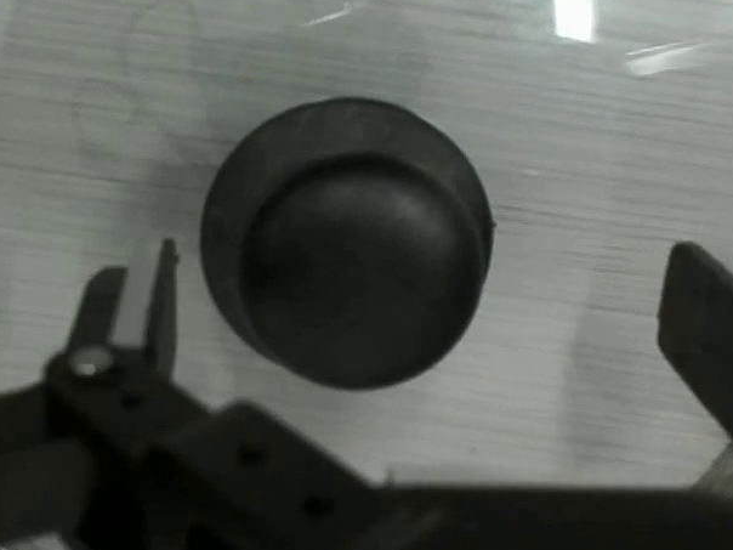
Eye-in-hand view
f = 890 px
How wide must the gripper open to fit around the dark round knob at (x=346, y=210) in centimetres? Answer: about 5.6 centimetres
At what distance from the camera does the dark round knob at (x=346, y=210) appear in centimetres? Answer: about 16.2 centimetres
